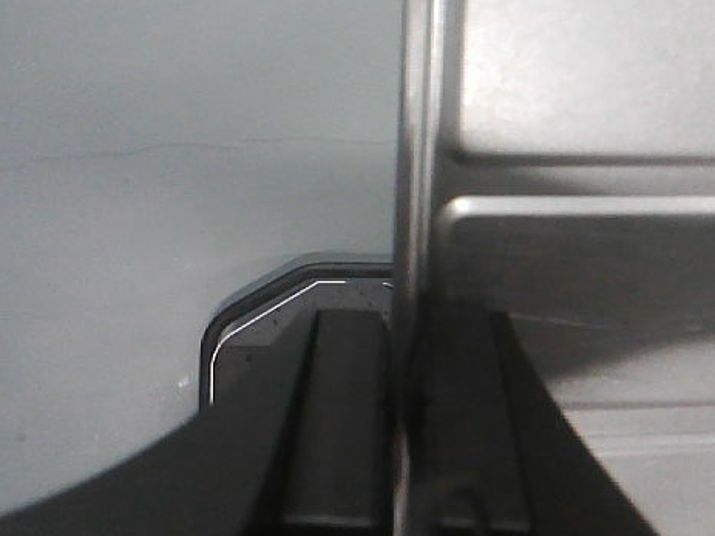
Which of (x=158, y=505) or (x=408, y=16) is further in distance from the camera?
(x=408, y=16)

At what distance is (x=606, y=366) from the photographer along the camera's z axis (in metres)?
0.159

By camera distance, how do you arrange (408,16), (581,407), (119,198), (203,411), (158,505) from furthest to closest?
(119,198), (581,407), (408,16), (203,411), (158,505)

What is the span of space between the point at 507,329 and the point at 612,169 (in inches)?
2.06

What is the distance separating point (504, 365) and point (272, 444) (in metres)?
0.034

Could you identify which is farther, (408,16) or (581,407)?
(581,407)

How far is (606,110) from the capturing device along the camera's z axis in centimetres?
11.7

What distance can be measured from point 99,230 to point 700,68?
2.970ft

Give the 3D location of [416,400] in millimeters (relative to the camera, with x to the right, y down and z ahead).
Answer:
(8, 17, 100)

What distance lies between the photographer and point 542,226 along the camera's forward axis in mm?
116

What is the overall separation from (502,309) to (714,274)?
58mm

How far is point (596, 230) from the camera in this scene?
0.388ft

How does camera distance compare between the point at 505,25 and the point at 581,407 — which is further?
the point at 581,407

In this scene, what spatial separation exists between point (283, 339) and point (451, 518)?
43mm

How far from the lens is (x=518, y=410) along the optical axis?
0.088 metres

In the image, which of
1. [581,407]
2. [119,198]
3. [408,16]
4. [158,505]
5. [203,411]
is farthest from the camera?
[119,198]

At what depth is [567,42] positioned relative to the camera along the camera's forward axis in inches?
4.44

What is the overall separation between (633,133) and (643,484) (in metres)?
0.066

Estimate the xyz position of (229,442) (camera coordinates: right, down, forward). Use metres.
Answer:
(-0.013, 0.017, 0.079)

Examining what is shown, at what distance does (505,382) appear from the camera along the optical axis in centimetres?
9.4

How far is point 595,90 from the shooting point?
0.115 metres

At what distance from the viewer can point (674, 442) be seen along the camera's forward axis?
0.506 feet

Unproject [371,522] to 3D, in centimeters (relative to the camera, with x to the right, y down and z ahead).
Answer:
(0.1, 2.4, 7.6)
